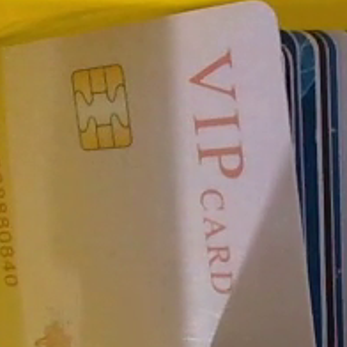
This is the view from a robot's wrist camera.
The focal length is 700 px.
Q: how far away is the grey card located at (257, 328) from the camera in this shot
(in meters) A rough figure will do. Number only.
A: 0.09
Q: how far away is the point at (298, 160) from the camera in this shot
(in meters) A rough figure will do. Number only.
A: 0.09
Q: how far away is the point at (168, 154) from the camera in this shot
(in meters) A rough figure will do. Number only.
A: 0.09
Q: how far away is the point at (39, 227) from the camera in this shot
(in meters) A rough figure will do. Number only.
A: 0.10
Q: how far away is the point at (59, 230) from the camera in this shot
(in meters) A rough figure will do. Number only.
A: 0.10
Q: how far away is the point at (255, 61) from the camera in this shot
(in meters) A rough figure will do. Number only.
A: 0.08
